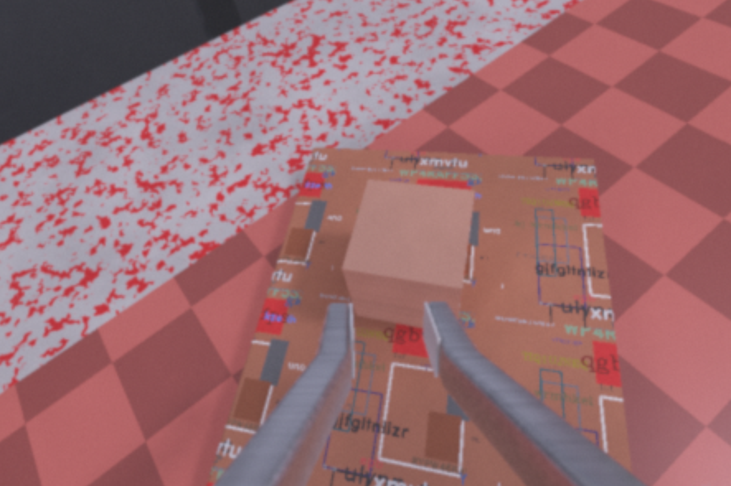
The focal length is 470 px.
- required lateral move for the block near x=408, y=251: right
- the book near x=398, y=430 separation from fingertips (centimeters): 6
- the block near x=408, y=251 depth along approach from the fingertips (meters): 0.04
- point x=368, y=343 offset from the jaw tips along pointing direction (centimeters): 5
